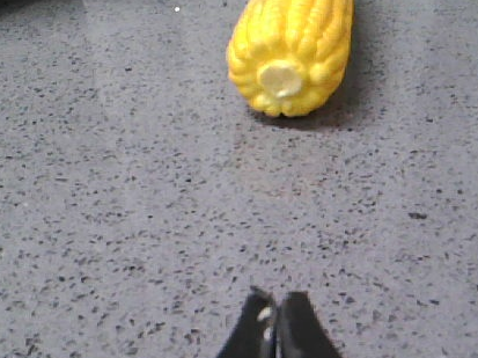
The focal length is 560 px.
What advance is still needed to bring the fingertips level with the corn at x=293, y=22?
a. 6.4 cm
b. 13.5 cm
b

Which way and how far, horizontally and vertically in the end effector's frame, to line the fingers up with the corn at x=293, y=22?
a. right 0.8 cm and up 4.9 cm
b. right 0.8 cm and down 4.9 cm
a

